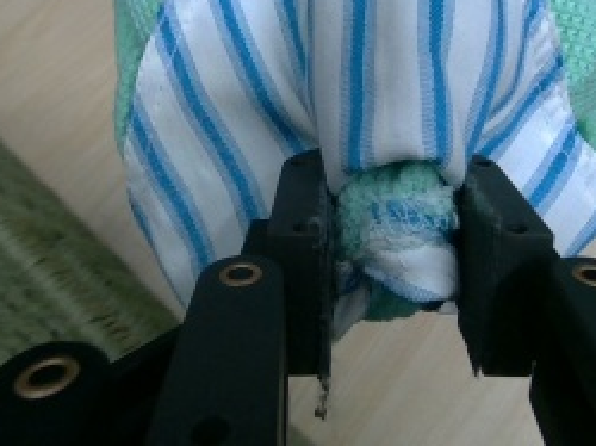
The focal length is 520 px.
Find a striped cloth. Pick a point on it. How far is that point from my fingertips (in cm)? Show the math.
Where the fingertips would meet: at (385, 194), depth ≈ 11.4 cm
Striped cloth: at (354, 41), depth ≈ 8.7 cm
Ahead = object depth - fingertip depth = 8.7 - 11.4 = -2.7 cm
Right of the fingertips ≈ -0.7 cm
Down from the fingertips ≈ -2.7 cm
Straight-line distance = sqrt(ahead^2 + right^2 + down^2) = sqrt((-2.7)^2 + (-0.7)^2 + (-2.7)^2) = 3.9 cm
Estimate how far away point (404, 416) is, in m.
0.242
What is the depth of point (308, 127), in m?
0.104
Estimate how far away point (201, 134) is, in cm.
10.5
